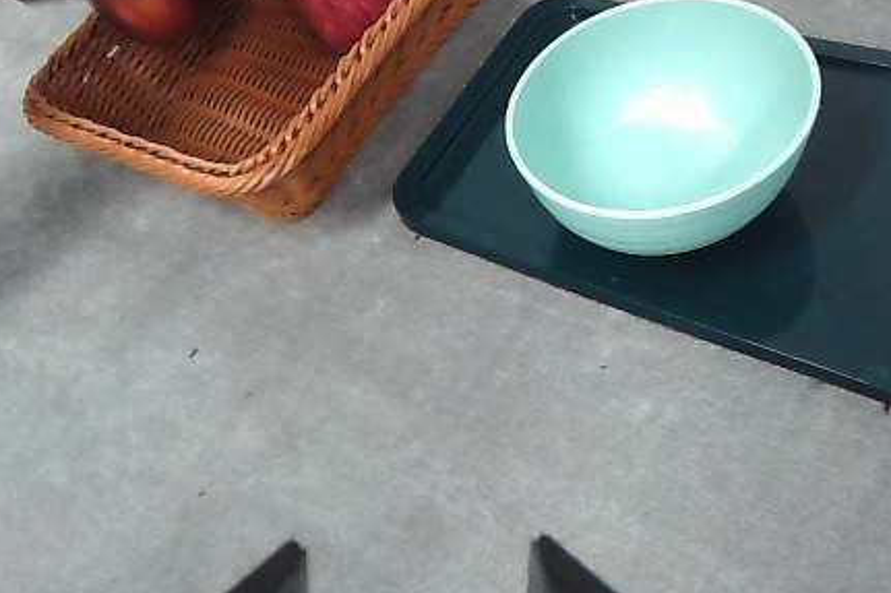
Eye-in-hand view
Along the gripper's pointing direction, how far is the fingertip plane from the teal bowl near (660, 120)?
325 millimeters.
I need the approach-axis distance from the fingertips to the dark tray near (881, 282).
240 millimeters.
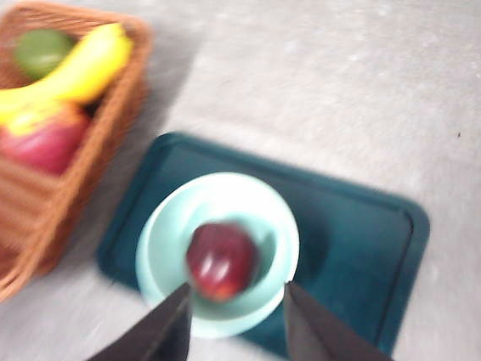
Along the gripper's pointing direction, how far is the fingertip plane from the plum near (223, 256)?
143 millimeters.
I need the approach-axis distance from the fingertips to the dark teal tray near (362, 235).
184 millimeters.
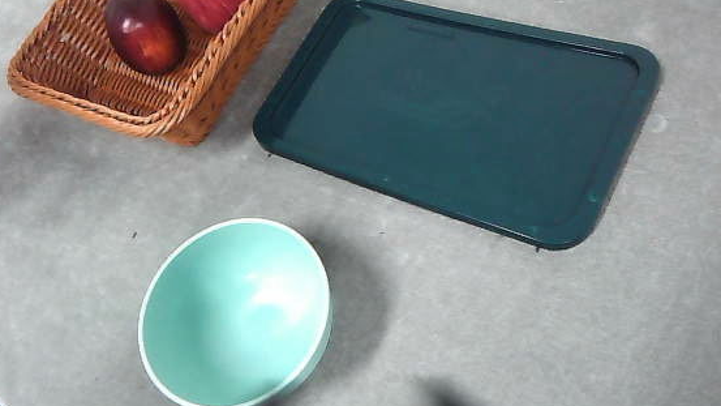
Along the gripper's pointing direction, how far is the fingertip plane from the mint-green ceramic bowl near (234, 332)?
245 millimeters.
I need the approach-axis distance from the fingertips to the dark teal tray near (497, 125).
314 millimeters.
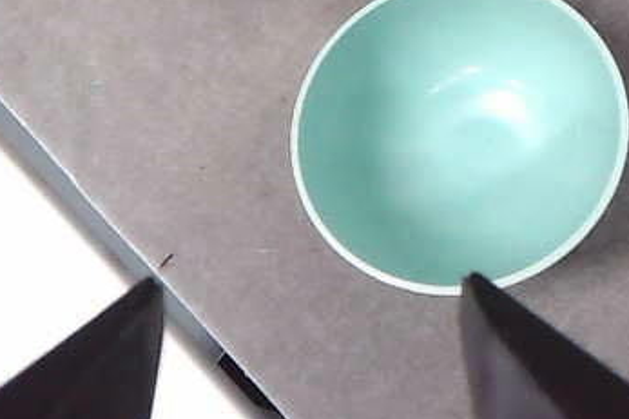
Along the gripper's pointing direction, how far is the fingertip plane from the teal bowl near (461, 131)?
209 millimeters.
